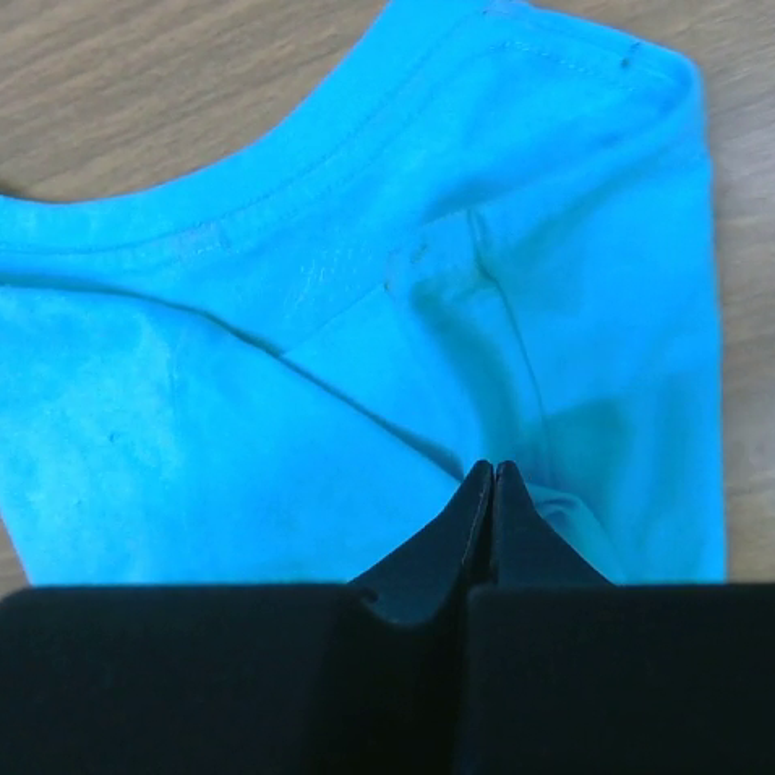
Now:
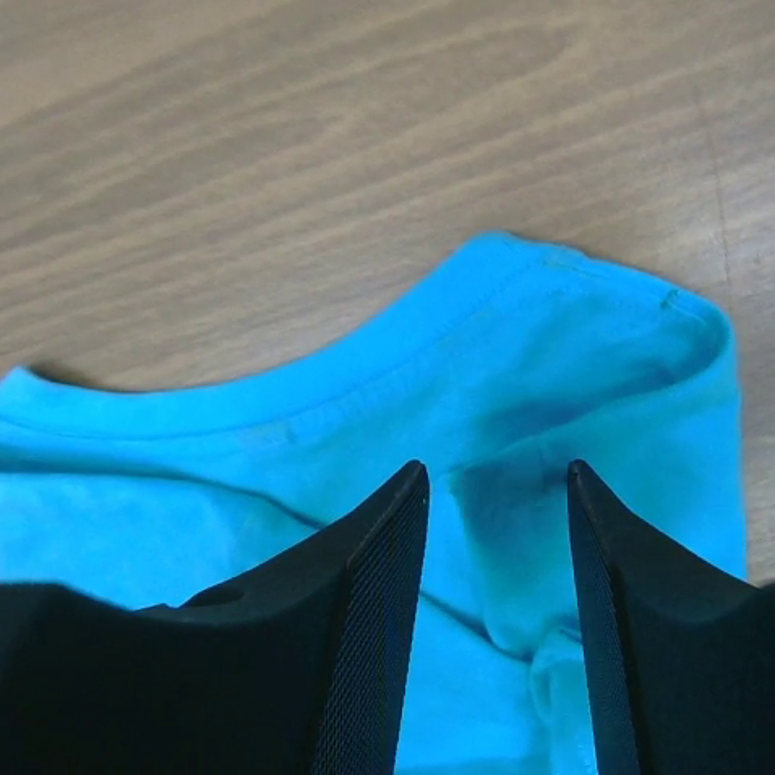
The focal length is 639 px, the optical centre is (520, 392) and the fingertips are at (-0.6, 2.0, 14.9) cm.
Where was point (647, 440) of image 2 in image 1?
[598, 211]
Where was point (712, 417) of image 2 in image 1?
[675, 184]
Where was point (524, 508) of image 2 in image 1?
[464, 304]
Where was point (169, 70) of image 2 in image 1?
out of view
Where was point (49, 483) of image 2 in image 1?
out of view
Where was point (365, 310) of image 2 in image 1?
[291, 92]
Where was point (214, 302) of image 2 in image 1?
[131, 94]
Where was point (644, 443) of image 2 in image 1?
[594, 215]
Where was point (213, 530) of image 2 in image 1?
[150, 348]
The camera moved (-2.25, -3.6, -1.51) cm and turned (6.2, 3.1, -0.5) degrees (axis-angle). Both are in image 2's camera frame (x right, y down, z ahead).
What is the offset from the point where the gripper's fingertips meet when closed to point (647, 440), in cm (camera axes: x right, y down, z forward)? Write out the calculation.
Same point in image 1: (598, 211)
Lens distortion: small
With the camera's turn undone = (598, 211) rotated by (-6.2, -3.1, 0.5) degrees = (563, 285)
Disparity in y = 285 - 440 = -155 px
Pixels from centre = 285 - 392 = -107 px
Depth = (focal length × move down - pixels from centre × move ahead) / disparity = (639 × (-3.6) - (-107) × (-1.51)) / (-155) = (-2300.4 - 161.57) / (-155) = -2461.97 / (-155) = 15.9 cm
Right of the camera = (x - centre x) × depth / focal length = (647 - 520) × 15.9 / 639 = 3.2 cm
Down from the camera = (y - centre y) × depth / focal length = (440 - 392) × 15.9 / 639 = 1.2 cm
From the fingertips = (right, down, depth) - fingertips = (3.2, 1.2, 15.9) - (-0.6, 2.0, 14.9) = (3.8, -0.8, 1.0) cm
Between the fingers? maybe
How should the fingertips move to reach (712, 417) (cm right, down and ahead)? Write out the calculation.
Same point in image 1: (675, 184)
Lens distortion: small
With the camera's turn undone = (675, 184) rotated by (-6.2, -3.1, 0.5) degrees = (636, 261)
Disparity in y = 261 - 417 = -156 px
Pixels from centre = 261 - 392 = -131 px
Depth = (focal length × move down - pixels from centre × move ahead) / disparity = (639 × (-3.6) - (-131) × (-1.51)) / (-156) = (-2300.4 - 197.81) / (-156) = -2498.21 / (-156) = 16.0 cm
Right of the camera = (x - centre x) × depth / focal length = (712 - 520) × 16.0 / 639 = 4.8 cm
Down from the camera = (y - centre y) × depth / focal length = (417 - 392) × 16.0 / 639 = 0.6 cm
From the fingertips = (right, down, depth) - fingertips = (4.8, 0.6, 16.0) - (-0.6, 2.0, 14.9) = (5.4, -1.4, 1.1) cm
Between the fingers? no
